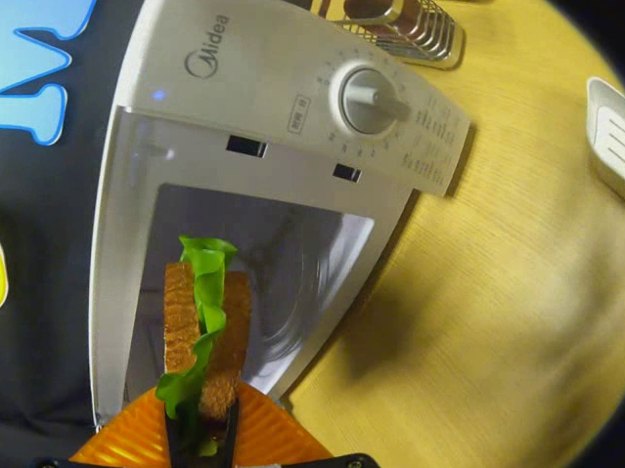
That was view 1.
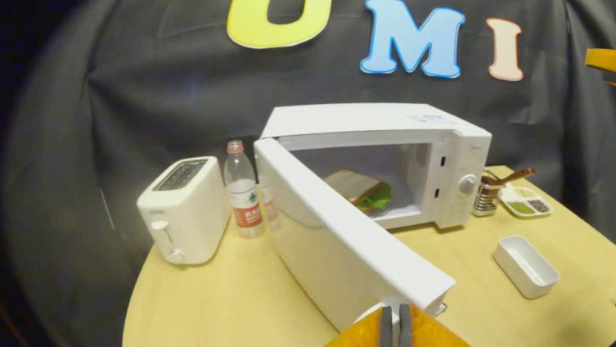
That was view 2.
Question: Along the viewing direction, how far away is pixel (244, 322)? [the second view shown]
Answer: Its depth is about 36.2 cm.

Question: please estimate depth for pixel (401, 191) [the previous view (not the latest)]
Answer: I'd estimate 25.7 cm.

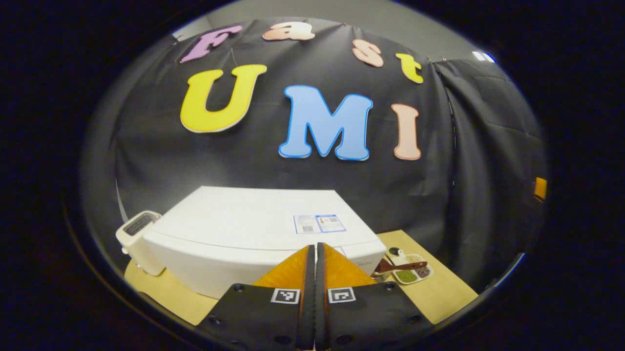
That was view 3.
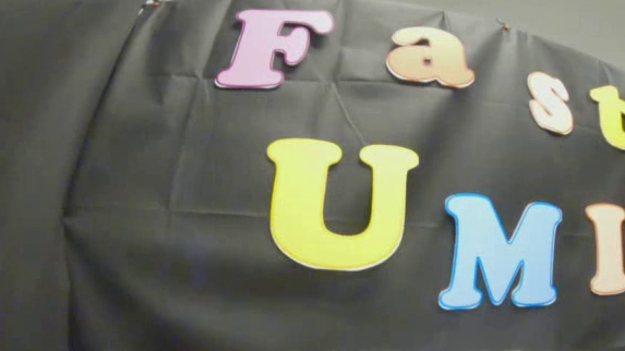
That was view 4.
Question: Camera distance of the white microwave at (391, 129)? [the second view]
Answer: That's 43.4 cm.

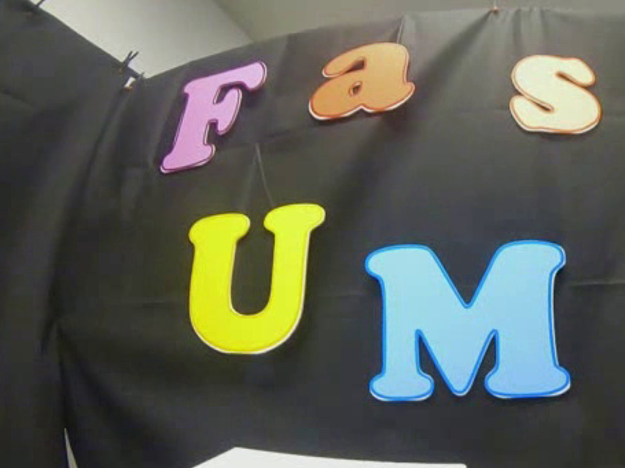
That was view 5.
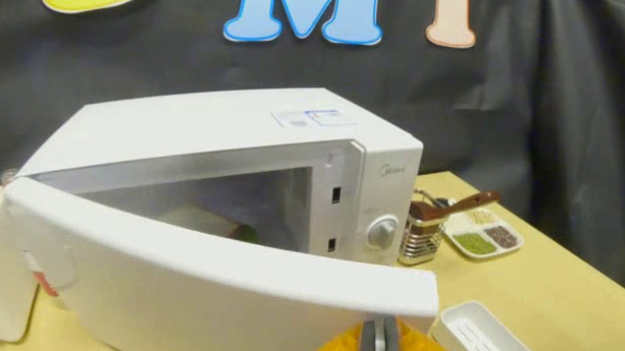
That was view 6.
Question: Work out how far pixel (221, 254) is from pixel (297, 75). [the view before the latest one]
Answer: Approximately 48.5 cm.

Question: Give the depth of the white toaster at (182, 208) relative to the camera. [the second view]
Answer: Roughly 44.6 cm from the viewpoint.

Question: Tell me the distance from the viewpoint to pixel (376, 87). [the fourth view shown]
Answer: I'd estimate 89.0 cm.

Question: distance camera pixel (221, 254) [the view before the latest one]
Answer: Depth: 91.2 cm.

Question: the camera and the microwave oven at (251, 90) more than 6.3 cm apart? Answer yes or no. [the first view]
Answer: yes

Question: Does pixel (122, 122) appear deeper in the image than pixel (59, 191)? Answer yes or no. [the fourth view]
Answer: yes

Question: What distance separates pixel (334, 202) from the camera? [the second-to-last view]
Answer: 85.0 cm, roughly.

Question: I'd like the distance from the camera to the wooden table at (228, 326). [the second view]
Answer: About 35.5 cm from the camera.

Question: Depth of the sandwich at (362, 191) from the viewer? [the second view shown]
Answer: Approximately 57.9 cm.

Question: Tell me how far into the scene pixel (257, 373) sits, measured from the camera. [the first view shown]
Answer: About 36.1 cm from the camera.

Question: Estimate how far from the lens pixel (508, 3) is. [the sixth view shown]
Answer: Depth: 73.5 cm.

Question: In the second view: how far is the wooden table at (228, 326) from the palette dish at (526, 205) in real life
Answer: Just about 82.3 cm.

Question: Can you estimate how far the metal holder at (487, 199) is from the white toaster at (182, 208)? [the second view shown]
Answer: My estimate is 68.7 cm.

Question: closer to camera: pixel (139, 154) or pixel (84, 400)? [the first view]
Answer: Going with pixel (139, 154).

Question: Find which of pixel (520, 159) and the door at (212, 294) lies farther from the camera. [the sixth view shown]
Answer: It would be pixel (520, 159).

